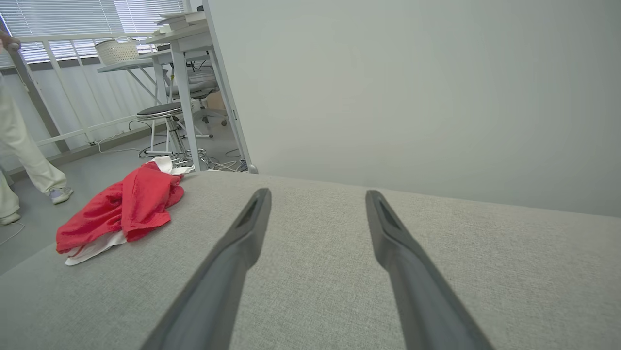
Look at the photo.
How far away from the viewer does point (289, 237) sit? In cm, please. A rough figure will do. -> 33 centimetres
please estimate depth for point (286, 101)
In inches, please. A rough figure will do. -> 28 inches
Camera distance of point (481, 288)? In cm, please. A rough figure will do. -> 23 centimetres
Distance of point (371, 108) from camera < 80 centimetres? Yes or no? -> Yes
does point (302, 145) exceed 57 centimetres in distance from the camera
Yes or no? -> Yes
